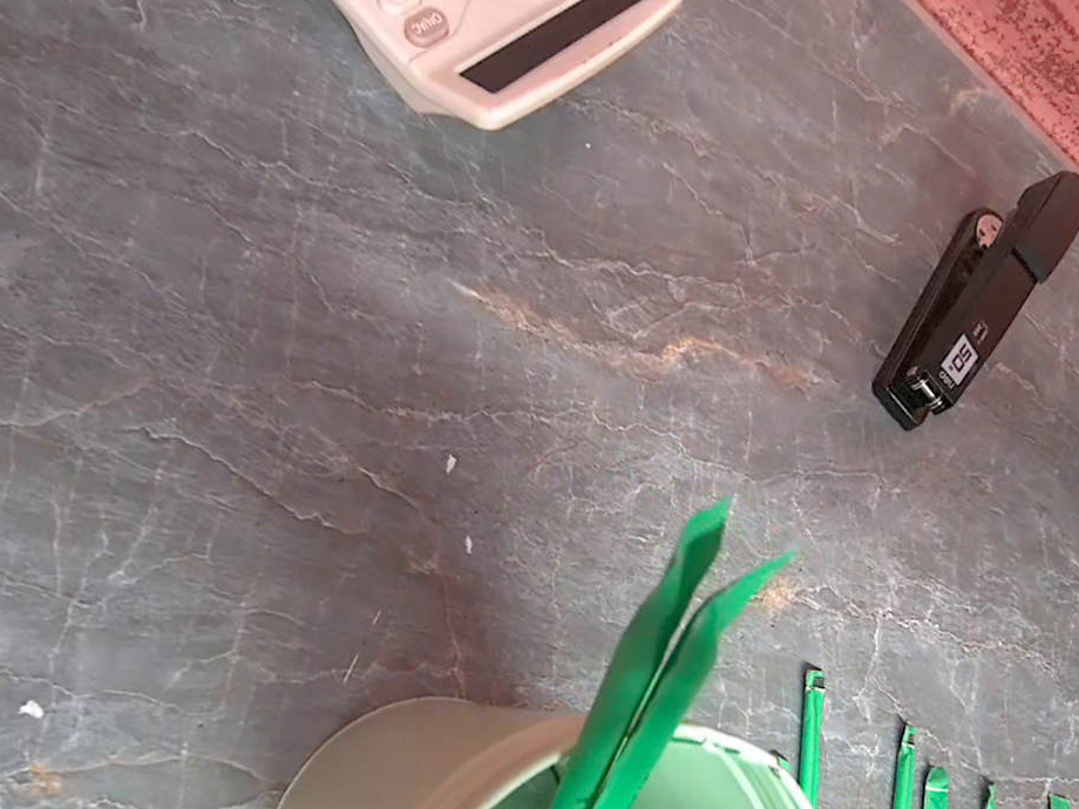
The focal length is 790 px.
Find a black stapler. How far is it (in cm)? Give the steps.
Location: (1004, 252)
Endpoints: (887, 411), (1060, 173)
Apparent span = √((1060 - 887)² + (411 - 173)²) = 294 px
Actual span ≈ 15.0 cm
Depth = focal length × actual span / apparent span = 790 × 15.0 / 294 = 40.3 cm
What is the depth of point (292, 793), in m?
0.250
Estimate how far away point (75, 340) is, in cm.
24.5
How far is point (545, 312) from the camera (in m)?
0.324
